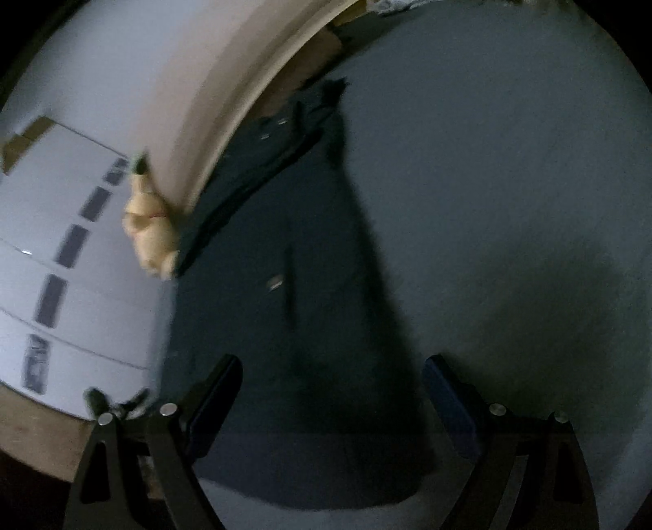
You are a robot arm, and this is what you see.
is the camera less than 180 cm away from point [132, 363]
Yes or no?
yes
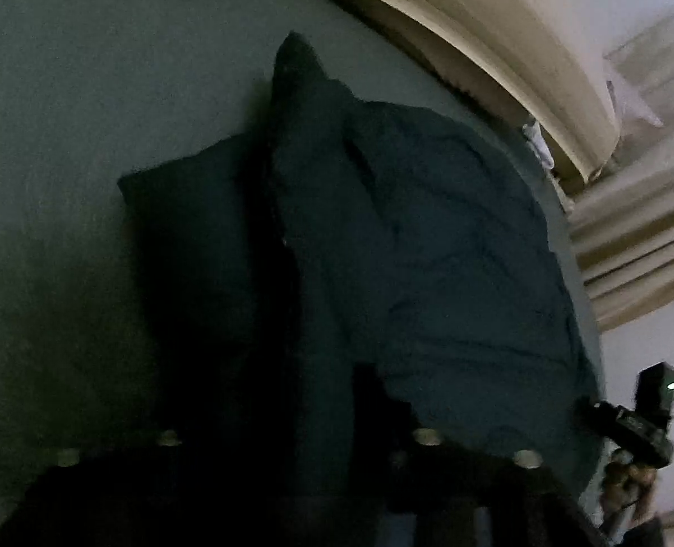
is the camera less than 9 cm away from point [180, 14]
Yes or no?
no
